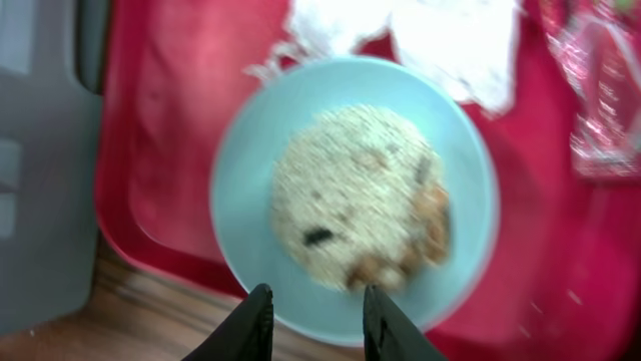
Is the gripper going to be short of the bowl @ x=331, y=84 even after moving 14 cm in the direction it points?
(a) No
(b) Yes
a

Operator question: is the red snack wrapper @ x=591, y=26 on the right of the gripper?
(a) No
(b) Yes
b

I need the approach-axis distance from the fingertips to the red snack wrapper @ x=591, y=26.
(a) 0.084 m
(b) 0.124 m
a

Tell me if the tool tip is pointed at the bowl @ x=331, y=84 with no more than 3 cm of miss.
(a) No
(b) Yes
a

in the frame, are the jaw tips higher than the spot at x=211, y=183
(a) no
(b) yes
a

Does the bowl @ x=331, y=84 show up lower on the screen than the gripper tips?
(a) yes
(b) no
b

